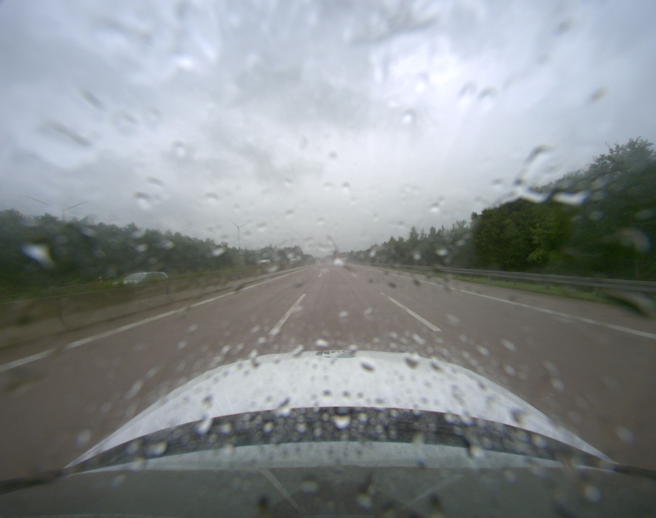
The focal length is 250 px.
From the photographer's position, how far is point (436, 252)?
5835 centimetres

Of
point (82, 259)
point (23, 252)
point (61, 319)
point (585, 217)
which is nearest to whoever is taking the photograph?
point (61, 319)

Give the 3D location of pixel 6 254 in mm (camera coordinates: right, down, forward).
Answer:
(-52347, -419, 39453)

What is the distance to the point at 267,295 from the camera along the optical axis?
11.0 m

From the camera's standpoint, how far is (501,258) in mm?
34884

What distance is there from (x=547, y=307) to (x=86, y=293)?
12538 millimetres

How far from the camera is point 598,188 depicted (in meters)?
19.9

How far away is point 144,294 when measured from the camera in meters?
7.96

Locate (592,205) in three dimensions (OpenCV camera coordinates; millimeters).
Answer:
(21660, -4292, 20467)

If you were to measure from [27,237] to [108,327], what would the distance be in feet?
198

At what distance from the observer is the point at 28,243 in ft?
143

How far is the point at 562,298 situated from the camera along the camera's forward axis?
9.25 meters

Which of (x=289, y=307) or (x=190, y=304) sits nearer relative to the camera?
(x=289, y=307)

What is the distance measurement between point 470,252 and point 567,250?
22069mm

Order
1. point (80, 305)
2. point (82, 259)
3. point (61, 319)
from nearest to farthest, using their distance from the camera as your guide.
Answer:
point (61, 319) → point (80, 305) → point (82, 259)

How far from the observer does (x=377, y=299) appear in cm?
932

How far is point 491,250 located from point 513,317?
3677cm

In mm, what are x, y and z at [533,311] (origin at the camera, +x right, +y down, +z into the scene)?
(5755, 1524, 7032)

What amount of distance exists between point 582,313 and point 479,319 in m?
2.80

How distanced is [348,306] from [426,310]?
2393 millimetres

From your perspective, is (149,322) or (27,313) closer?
(27,313)

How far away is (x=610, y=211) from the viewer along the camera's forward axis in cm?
1933

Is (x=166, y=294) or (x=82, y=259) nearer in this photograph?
(x=166, y=294)
